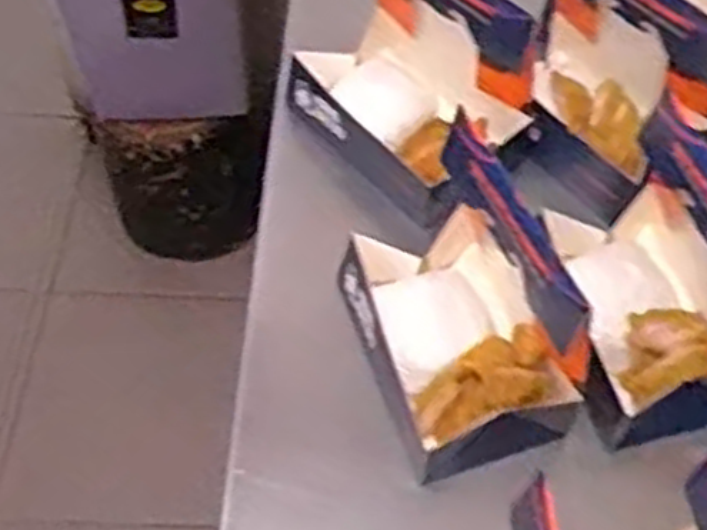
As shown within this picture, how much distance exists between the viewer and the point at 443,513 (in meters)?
0.692

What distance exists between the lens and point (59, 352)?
193.4 cm

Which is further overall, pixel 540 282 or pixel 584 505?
pixel 584 505

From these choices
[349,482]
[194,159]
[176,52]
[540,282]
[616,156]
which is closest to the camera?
[540,282]

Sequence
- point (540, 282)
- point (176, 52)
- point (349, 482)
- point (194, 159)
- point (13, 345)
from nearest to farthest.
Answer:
point (540, 282) < point (349, 482) < point (176, 52) < point (194, 159) < point (13, 345)

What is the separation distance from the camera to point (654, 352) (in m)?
0.700

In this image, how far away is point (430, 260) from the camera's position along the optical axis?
29.61 inches

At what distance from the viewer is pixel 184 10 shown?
141.7 centimetres

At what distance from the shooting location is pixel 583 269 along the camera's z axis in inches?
28.82

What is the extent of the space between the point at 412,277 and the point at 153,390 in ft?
4.221

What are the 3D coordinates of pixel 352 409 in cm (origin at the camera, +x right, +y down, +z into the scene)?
(-0.1, 9.8, 71.2)

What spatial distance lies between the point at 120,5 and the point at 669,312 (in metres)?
0.948

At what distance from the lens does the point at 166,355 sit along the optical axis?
6.358 ft

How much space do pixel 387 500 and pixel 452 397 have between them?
0.080 metres

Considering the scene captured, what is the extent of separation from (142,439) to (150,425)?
0.098 ft

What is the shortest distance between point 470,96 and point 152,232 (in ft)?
3.616

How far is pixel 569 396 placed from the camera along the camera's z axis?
67.2cm

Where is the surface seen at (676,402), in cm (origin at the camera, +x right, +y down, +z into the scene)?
(21.4, 9.1, 68.2)

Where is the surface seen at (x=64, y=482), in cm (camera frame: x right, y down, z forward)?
(-52.2, 39.4, 194.4)

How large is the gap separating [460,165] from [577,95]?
0.162 metres

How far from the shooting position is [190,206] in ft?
5.802

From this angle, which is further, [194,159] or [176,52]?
[194,159]

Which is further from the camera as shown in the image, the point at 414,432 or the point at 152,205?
the point at 152,205
